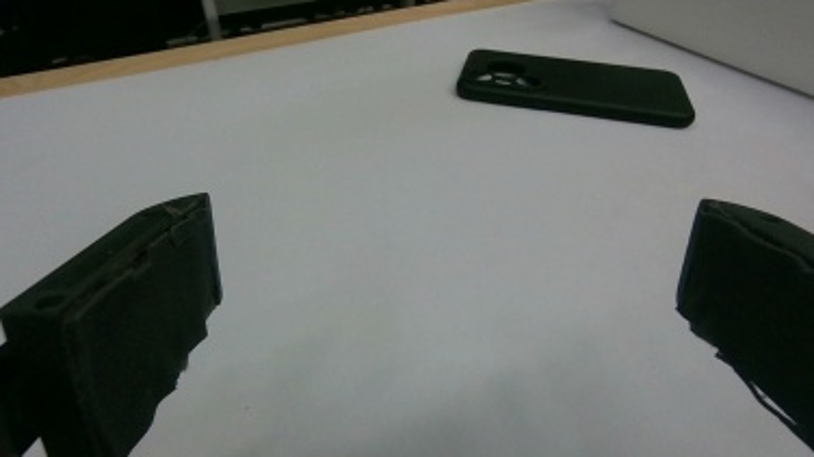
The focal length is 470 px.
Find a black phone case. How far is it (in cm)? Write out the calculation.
Position in the image: (622, 94)
Edges: (463, 71), (689, 102)
Apparent span = sqrt((689 - 463)^2 + (102 - 71)^2) = 228 px
Physical span: about 16.0 cm
Distance from the camera = focal length * physical span / apparent span = 470 * 16.0 / 228 = 33.0 cm
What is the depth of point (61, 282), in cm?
6.0
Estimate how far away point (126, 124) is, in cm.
31.3
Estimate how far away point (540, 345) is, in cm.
18.6
